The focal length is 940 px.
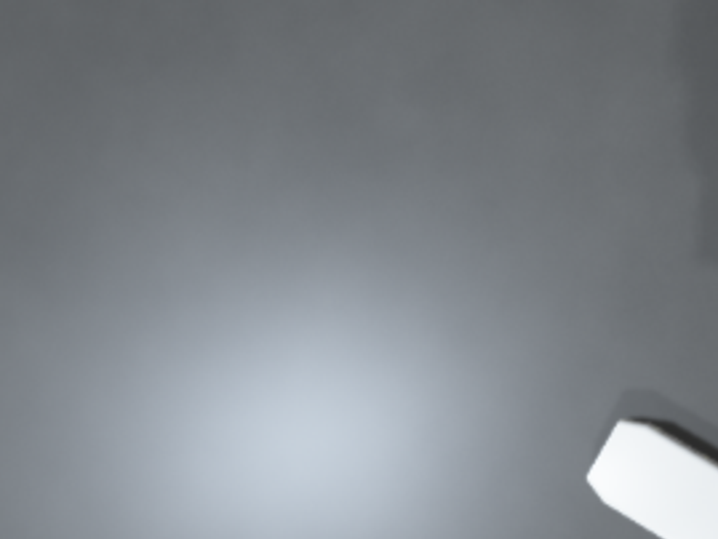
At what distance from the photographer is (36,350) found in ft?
0.908

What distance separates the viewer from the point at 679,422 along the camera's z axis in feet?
0.677

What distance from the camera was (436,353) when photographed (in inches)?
9.13

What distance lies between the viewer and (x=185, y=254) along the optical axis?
26.3 centimetres

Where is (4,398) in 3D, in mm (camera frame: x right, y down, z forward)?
(-94, 36, 279)

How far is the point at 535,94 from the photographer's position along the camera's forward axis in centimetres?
23.0

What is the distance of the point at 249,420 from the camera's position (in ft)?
0.818

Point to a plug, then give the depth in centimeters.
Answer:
(689, 500), 19.4 centimeters

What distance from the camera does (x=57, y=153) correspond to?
28.2cm

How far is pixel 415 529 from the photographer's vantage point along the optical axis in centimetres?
22.8

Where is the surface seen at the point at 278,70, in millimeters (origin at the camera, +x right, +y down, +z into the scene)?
(-20, -52, 259)
